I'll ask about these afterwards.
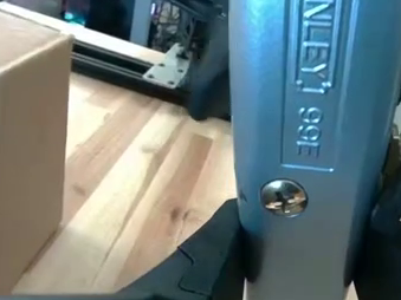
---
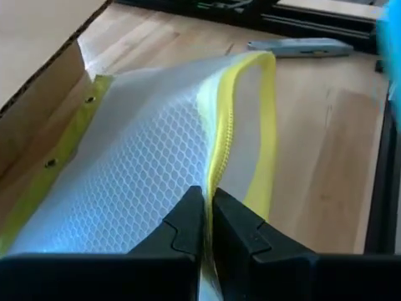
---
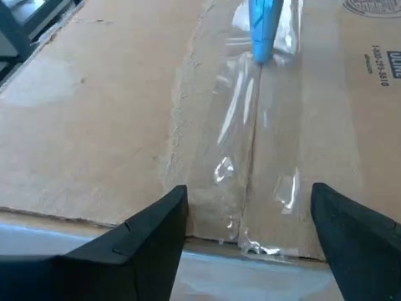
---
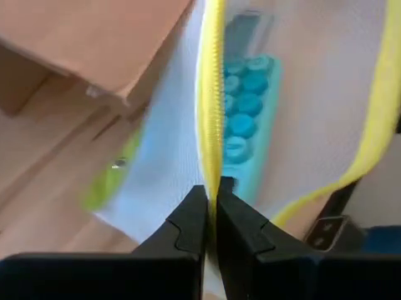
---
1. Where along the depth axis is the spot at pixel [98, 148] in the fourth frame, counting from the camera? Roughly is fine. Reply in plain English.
Around 30 cm.
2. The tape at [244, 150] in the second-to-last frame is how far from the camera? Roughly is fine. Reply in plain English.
I'd say 12 cm.
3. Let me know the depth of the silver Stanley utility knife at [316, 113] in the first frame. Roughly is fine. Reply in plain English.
It's 7 cm away.
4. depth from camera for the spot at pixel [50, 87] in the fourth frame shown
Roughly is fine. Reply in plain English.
About 31 cm from the camera.
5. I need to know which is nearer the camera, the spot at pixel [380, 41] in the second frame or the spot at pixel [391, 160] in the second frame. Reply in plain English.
the spot at pixel [391, 160] in the second frame
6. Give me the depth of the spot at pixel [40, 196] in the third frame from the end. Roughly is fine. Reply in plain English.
Maybe 26 cm.
